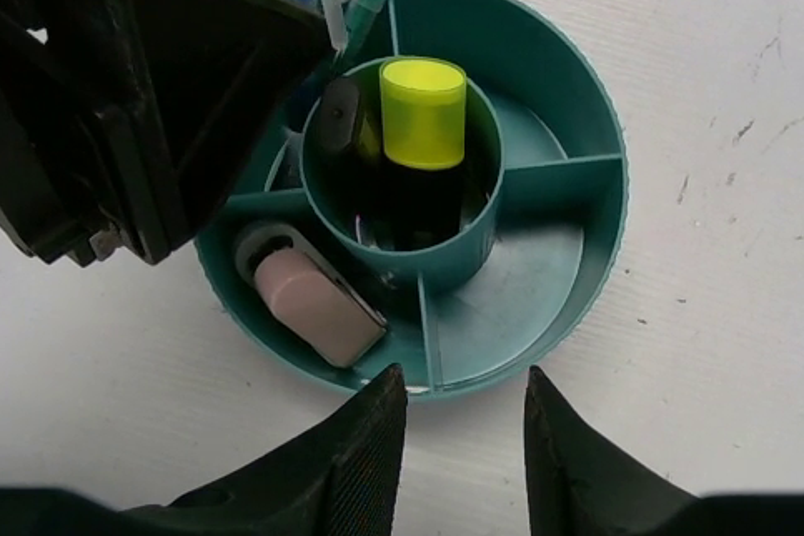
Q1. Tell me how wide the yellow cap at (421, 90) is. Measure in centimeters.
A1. 2.4 cm.

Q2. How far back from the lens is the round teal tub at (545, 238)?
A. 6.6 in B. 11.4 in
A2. B. 11.4 in

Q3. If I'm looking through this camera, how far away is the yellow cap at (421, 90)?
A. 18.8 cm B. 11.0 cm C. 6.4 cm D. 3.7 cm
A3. A. 18.8 cm

